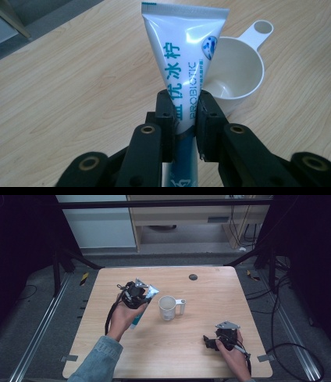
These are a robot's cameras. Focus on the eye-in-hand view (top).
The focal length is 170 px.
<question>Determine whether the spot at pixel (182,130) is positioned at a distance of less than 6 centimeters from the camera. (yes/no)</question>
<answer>No.</answer>
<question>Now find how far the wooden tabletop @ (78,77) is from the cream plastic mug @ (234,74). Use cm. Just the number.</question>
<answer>25.6</answer>
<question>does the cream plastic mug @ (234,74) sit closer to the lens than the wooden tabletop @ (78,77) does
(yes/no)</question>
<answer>Yes.</answer>
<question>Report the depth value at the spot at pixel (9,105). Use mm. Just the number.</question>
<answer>285</answer>
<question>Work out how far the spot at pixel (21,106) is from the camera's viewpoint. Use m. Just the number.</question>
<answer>0.282</answer>
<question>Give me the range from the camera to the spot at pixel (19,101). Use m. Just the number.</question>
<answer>0.287</answer>
